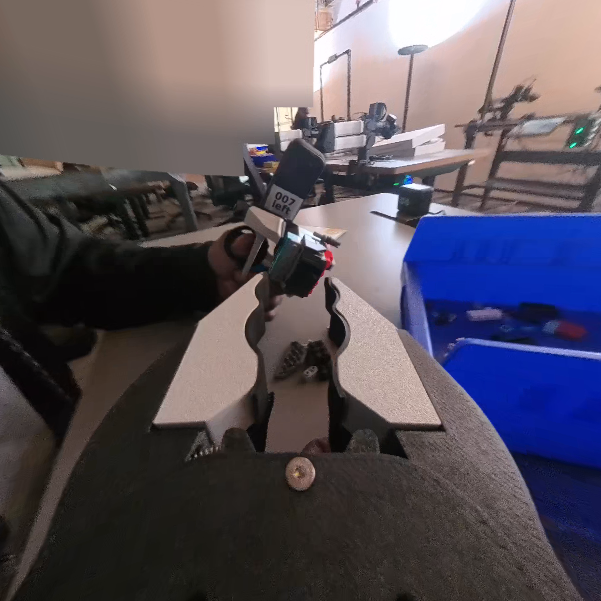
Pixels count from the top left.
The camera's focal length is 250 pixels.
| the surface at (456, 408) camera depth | 0.07 m |
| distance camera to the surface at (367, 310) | 0.11 m |
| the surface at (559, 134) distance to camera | 2.40 m |
